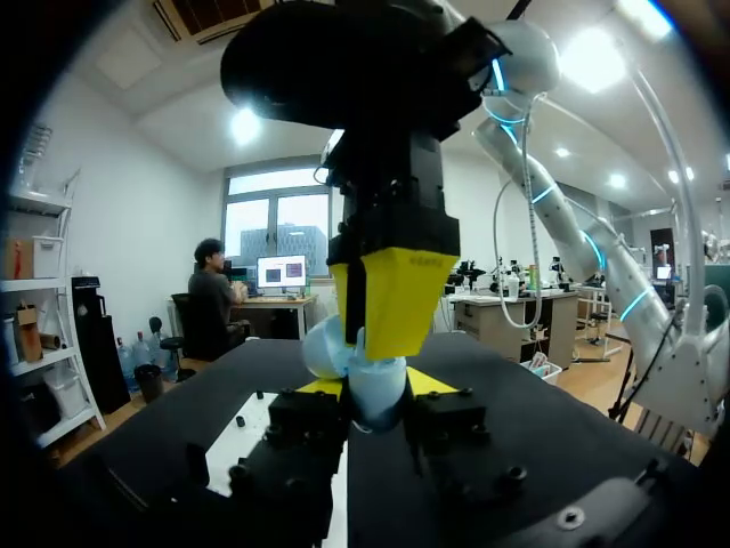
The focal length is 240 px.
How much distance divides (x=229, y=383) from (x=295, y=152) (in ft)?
9.68

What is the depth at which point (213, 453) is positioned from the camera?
16.3 cm

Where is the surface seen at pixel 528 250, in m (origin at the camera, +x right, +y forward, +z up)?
(2.111, 2.818, 0.393)

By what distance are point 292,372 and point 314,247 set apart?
2.62 m

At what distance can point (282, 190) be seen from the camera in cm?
287.7

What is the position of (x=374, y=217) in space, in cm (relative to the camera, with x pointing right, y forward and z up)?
(0.0, 6.8, 1.8)

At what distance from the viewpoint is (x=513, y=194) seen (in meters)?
2.79

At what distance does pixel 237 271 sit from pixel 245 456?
298.1 centimetres

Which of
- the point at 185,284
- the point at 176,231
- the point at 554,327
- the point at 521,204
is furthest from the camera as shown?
the point at 521,204

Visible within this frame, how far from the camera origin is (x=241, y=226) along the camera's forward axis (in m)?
2.87

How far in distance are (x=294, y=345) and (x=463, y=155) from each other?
3108 millimetres

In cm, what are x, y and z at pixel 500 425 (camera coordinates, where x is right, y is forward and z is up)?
(15.7, 23.3, -18.5)

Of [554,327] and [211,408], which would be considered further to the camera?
[554,327]

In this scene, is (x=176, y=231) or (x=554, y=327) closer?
(x=554, y=327)

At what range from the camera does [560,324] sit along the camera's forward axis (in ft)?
4.75

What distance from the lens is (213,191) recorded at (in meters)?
2.69

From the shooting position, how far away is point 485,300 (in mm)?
1449

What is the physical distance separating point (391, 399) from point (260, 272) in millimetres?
2577

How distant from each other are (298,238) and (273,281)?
791 mm

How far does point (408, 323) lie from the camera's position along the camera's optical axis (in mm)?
74

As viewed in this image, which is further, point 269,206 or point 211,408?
point 269,206

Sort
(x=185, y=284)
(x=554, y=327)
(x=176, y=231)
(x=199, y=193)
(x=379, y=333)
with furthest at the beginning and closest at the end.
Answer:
1. (x=199, y=193)
2. (x=185, y=284)
3. (x=176, y=231)
4. (x=554, y=327)
5. (x=379, y=333)

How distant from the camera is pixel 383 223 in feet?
0.21
